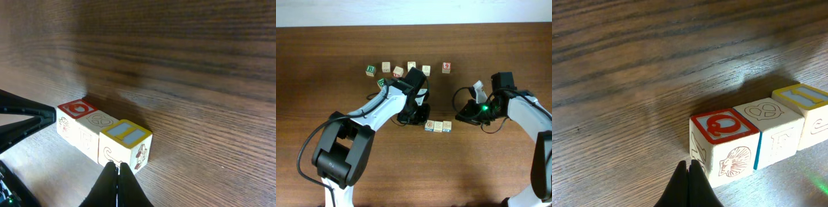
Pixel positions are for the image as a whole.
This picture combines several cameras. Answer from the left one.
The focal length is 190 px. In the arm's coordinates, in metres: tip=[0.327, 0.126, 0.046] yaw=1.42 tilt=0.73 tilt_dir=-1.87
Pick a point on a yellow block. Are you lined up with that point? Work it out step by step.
Yellow block: at (126, 133)
Where the gripper would land if lowered straight down: (169, 132)
Offset right in the picture ≈ -0.027 m
Offset up in the picture ≈ -0.004 m
Picture right, in the arm's axes = (cos(yaw), sin(yaw)) = (cos(1.42), sin(1.42)) = (0.150, 0.989)
Picture up, in the arm's axes = (-sin(yaw), cos(yaw)) = (-0.989, 0.150)
Move = offset right × picture right + offset up × picture up = -0.027 × (0.150, 0.989) + (-0.004) × (-0.989, 0.150) = (0.000, -0.027) m
Goal = tip + move = (0.327, 0.126) + (0.000, -0.027) = (0.327, 0.099) m
Length of the move = √(0.000² + (-0.027)²) = 0.027 m
Lined up (within 0.02 m)? 0.027 ≥ 0.02, so no
